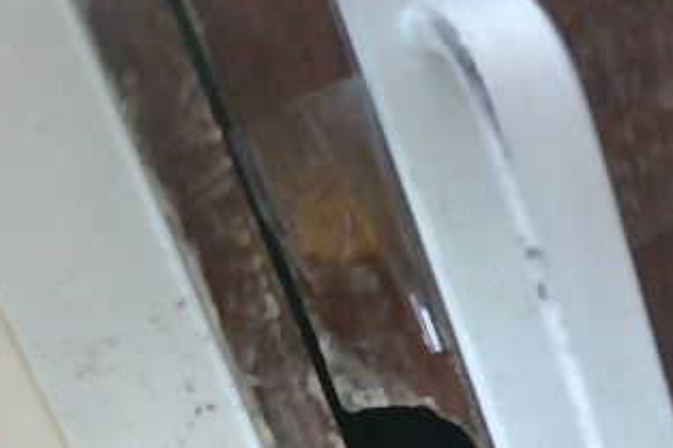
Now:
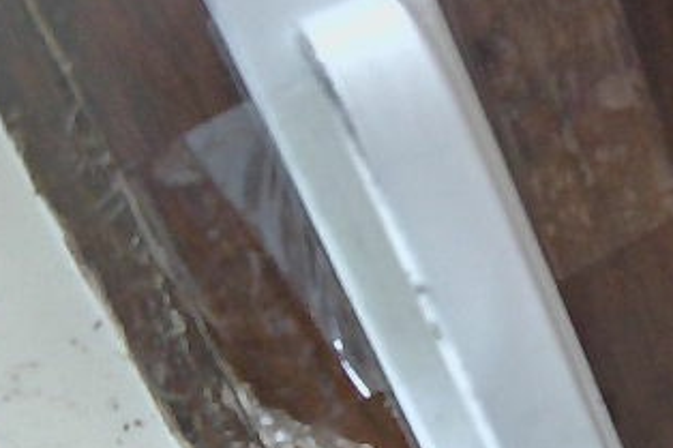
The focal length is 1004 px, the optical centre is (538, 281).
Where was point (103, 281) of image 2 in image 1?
[201, 258]
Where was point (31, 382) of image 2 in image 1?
[106, 359]
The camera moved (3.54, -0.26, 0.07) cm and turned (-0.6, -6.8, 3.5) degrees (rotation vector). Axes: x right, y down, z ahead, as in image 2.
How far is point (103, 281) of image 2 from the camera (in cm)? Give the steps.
In image 1: (201, 258)
Lens distortion: small
Corrected for the turn = (201, 258) rotated by (0.6, 6.8, -3.5) degrees = (328, 265)
Shift in x = 328 - 103 = 225 px
Pixels from centre = 328 - 538 = -210 px
Depth = (focal length * move right - pixels from centre * move ahead) / shift = (1004 * 3.54 - (-210) * 0.07) / 225 = (3554.16 - (-14.7)) / 225 = 3568.86 / 225 = 15.9 cm
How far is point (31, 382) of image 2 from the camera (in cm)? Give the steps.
In image 1: (106, 359)
Lens distortion: small
Corrected for the turn = (106, 359) rotated by (0.6, 6.8, -3.5) degrees = (246, 367)
Shift in x = 246 - 31 = 215 px
Pixels from centre = 246 - 538 = -292 px
Depth = (focal length * move right - pixels from centre * move ahead) / shift = (1004 * 3.54 - (-292) * 0.07) / 215 = (3554.16 - (-20.44)) / 215 = 3574.6 / 215 = 16.6 cm
